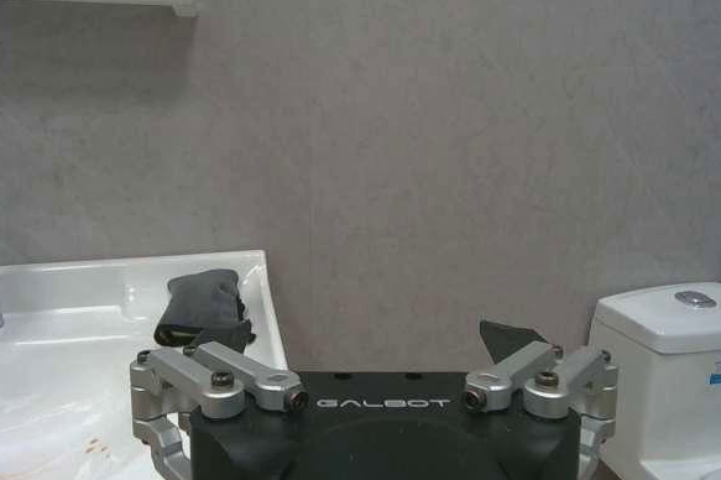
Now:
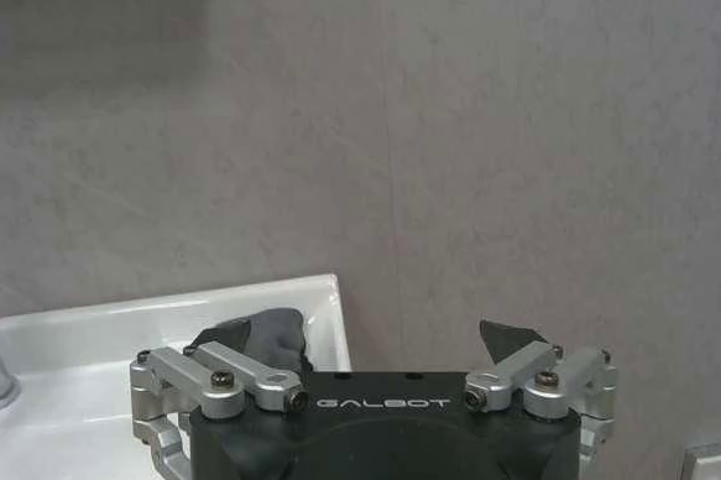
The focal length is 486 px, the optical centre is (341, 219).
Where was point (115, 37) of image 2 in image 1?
[122, 62]
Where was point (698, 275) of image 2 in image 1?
[524, 273]
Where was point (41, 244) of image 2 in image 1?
[37, 208]
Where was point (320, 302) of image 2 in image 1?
[252, 269]
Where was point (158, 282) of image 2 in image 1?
[126, 247]
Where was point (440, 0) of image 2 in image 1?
[350, 64]
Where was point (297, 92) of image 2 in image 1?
[248, 114]
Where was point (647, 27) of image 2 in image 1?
[483, 97]
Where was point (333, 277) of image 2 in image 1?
[262, 252]
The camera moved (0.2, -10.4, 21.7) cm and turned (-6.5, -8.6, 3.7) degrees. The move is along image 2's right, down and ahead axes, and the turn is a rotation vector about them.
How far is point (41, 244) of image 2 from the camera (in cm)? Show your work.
Same point in image 1: (37, 208)
Lens distortion: small
With the camera's turn undone = (37, 208) rotated by (6.5, 8.6, -3.7) degrees = (127, 171)
Parallax in x = 127 − 41 = 86 px
Pixels from centre = 127 − 341 = -214 px
Depth = (focal length × move right − pixels from centre × move ahead) / parallax = (486 × 0.2 − (-214) × 21.7) / 86 = (97.2 − (-4643.8)) / 86 = 4741 / 86 = 55.1 cm
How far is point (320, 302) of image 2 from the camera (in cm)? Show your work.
Same point in image 1: (252, 269)
Lens distortion: small
With the camera's turn undone = (252, 269) rotated by (6.5, 8.6, -3.7) degrees = (328, 216)
Parallax in y = 216 − 302 = -86 px
Pixels from centre = 216 − 219 = -3 px
Depth = (focal length × move down − pixels from centre × move ahead) / parallax = (486 × (-10.4) − (-3) × 21.7) / (-86) = (-5054.4 − (-65.1)) / (-86) = -4989.3 / (-86) = 58.0 cm
